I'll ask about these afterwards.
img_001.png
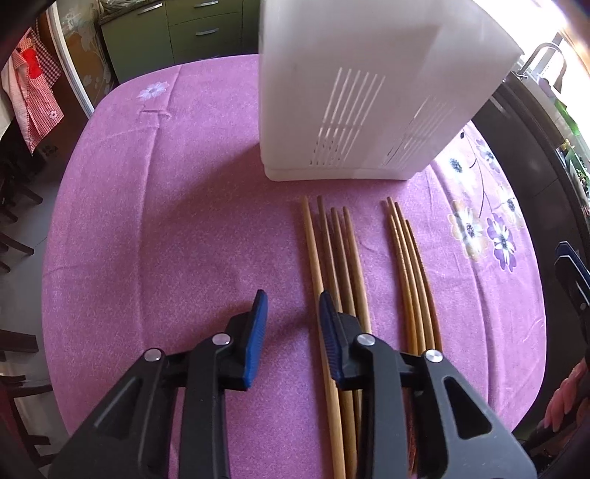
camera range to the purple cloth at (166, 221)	14 cm
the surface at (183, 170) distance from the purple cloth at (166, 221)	5 cm
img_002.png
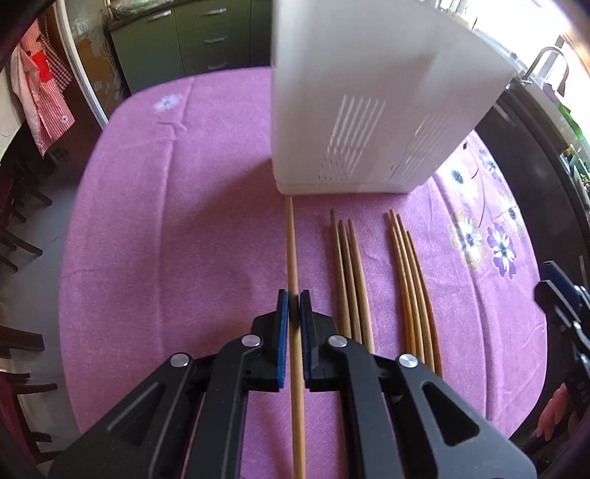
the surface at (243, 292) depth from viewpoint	15 cm
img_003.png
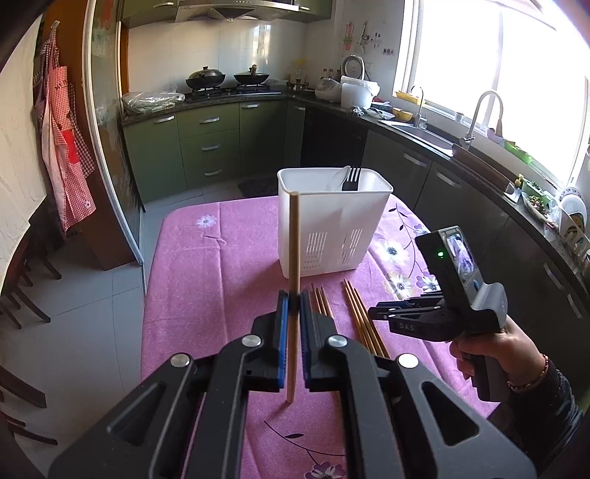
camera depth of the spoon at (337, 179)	31 cm
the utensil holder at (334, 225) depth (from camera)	29 cm
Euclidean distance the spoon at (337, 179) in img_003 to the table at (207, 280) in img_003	25 cm
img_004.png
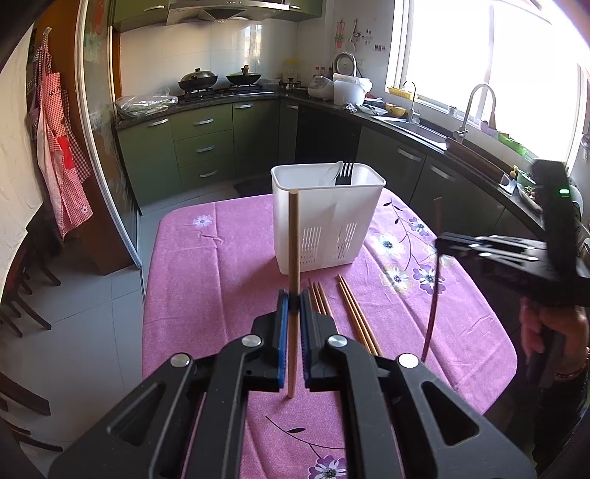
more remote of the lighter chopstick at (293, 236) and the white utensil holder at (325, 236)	the white utensil holder
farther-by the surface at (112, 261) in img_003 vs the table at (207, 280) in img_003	77 cm
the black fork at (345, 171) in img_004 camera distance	31 cm
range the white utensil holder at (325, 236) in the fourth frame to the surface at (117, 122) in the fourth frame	166 cm
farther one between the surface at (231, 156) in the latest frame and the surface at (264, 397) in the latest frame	the surface at (231, 156) in the latest frame
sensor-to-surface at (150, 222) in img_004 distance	152 cm
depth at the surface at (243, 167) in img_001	16 cm
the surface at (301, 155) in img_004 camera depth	162 cm
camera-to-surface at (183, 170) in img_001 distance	16 cm
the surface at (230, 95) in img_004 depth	141 cm
